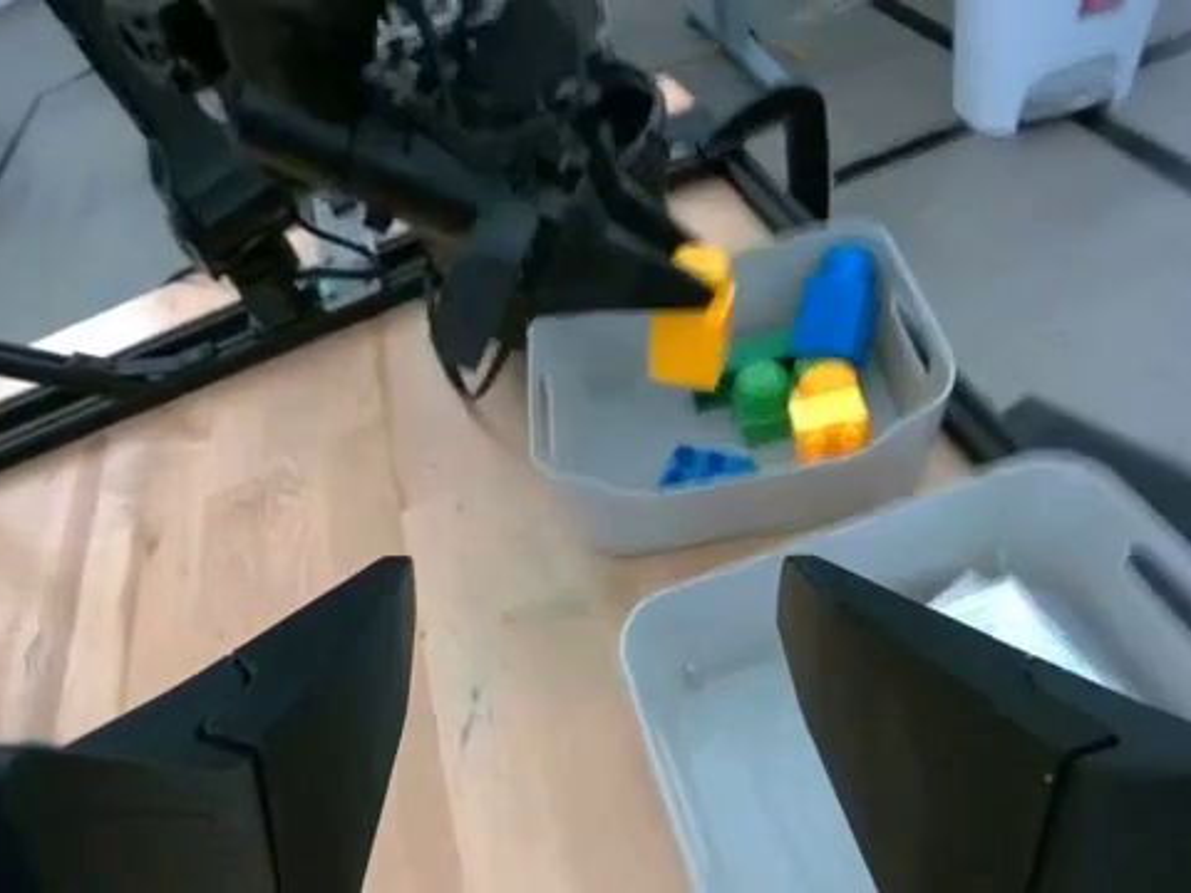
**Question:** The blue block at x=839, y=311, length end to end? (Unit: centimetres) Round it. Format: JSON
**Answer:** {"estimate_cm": 6}

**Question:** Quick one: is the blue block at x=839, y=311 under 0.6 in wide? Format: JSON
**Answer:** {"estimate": false}

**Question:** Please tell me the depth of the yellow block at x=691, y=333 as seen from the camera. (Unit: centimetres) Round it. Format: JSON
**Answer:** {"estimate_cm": 35}

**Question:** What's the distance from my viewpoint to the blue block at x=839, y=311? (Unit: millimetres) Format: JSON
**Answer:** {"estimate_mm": 412}

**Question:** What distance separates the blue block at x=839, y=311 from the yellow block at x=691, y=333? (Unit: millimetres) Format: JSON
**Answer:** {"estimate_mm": 112}

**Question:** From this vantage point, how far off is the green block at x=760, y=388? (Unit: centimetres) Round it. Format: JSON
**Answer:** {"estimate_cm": 43}

